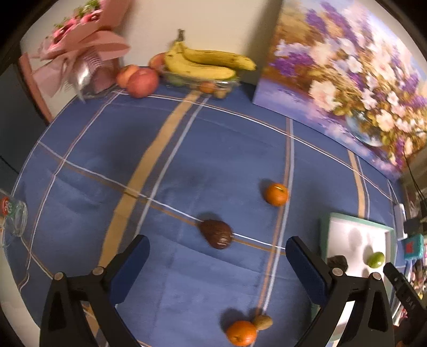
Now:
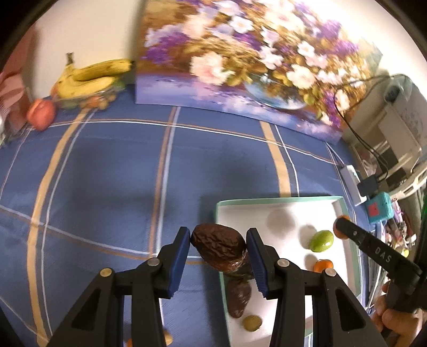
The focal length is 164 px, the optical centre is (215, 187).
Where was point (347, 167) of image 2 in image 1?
[399, 205]
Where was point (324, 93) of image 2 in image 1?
[397, 137]
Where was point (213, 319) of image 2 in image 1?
[301, 307]
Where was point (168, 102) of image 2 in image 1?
[282, 111]
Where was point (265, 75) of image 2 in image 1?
[361, 113]
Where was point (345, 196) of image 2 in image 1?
[394, 230]
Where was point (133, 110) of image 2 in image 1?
[250, 108]
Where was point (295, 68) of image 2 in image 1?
[382, 112]
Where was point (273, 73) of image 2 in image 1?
[367, 113]
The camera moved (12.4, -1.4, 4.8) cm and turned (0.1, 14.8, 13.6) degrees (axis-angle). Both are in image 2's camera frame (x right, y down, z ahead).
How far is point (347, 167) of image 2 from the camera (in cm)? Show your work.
Match in image 1: (399, 205)
Lens distortion: too large to triangulate
Depth by eye: about 34.9 cm
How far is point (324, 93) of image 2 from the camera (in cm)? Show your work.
Match in image 1: (397, 137)
Lens distortion: too large to triangulate
Depth by eye: about 29.0 cm
